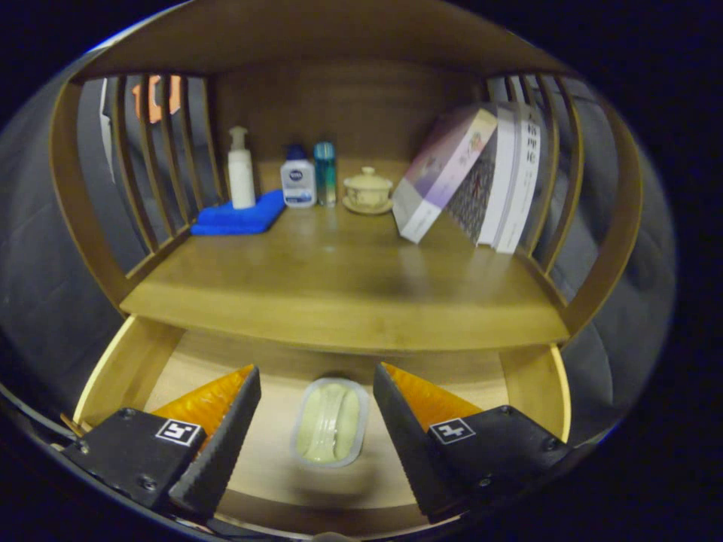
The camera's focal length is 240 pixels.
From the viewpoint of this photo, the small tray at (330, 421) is 195 mm away.
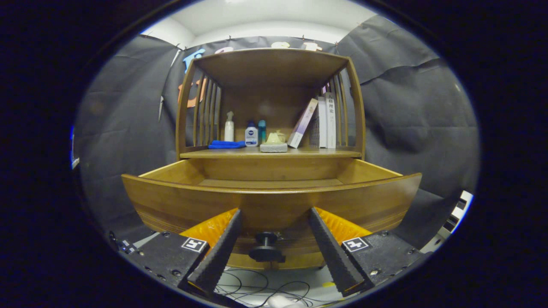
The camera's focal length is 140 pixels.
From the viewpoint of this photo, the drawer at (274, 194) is 137 mm away.
